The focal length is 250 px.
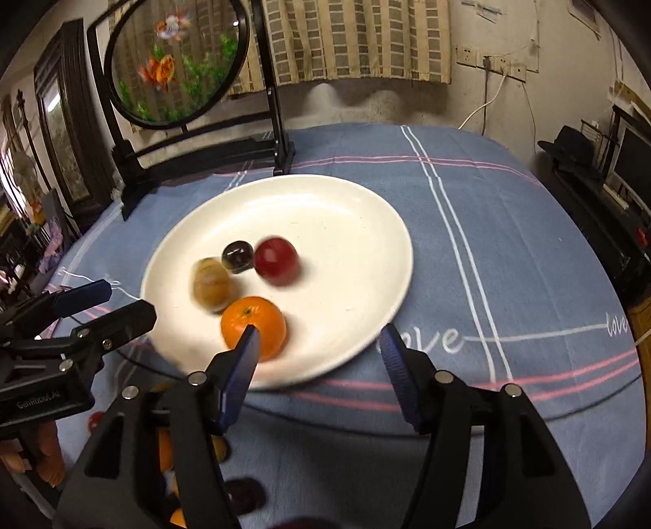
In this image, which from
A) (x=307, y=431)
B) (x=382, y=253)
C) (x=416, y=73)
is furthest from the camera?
(x=416, y=73)

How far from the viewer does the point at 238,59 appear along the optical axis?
26.3cm

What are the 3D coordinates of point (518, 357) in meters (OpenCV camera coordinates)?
(0.144, 0.068, 0.133)

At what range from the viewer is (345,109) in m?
0.859

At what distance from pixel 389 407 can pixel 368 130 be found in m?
0.480

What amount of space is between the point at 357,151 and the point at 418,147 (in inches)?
4.13

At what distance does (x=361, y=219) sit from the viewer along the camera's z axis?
250mm

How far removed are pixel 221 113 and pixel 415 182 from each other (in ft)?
3.264

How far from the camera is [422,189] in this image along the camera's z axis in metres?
0.284

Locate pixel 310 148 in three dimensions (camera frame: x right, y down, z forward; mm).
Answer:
(-22, -214, 422)

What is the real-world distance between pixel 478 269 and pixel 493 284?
0.020 meters

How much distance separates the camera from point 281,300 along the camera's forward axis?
207 mm

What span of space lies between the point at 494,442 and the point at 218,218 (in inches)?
12.51

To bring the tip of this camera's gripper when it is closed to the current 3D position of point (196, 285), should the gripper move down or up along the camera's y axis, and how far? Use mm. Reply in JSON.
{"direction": "up", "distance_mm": 20}

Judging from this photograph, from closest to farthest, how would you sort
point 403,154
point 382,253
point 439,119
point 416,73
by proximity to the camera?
point 382,253 < point 403,154 < point 416,73 < point 439,119

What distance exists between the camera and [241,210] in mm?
293

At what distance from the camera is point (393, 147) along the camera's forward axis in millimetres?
373

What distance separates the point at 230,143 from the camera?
1.221 ft

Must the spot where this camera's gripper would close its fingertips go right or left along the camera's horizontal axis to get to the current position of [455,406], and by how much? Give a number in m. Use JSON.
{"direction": "right", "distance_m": 0.039}

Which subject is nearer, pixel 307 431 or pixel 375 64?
pixel 307 431

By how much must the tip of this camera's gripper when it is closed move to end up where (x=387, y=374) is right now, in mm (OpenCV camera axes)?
(43, 38, 25)

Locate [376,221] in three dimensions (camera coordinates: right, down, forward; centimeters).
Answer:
(5.2, -4.3, 23.8)

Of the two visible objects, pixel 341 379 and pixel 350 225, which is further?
pixel 350 225

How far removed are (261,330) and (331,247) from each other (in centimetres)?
11.9

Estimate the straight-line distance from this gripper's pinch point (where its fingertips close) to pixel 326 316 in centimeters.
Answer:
6.3

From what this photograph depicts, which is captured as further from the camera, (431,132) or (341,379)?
(431,132)

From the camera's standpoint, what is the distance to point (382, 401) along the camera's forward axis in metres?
0.142
